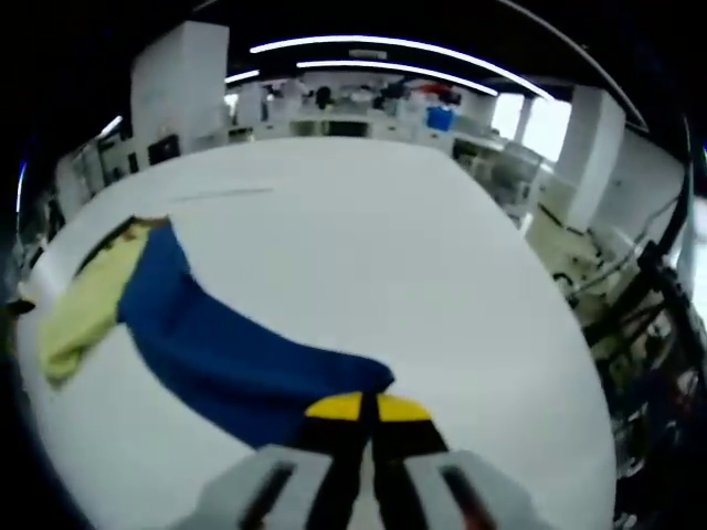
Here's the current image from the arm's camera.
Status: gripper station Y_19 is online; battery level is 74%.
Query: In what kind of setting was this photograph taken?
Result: An indoor laboratory or workshop
Query: Could you figure out which of the spot at (254, 316) and the spot at (479, 382) is farther away?
Result: The spot at (254, 316)
Query: how far apart the spot at (171, 295) and the point seen at (238, 359)
Measure in centimetres. A rough figure will do. Say it as you would aloud.
Result: Twelve centimetres
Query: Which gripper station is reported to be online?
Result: The gripper station reported to be online is Y_19.
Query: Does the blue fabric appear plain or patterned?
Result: The blue fabric appears plain, with no evident pattern.
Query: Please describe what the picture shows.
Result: A gripper with yellow-tipped fingers is positioned over a white table on which blue and yellow fabric lies, with a cluttered indoor room in the background.
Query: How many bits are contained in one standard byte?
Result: Eight bits
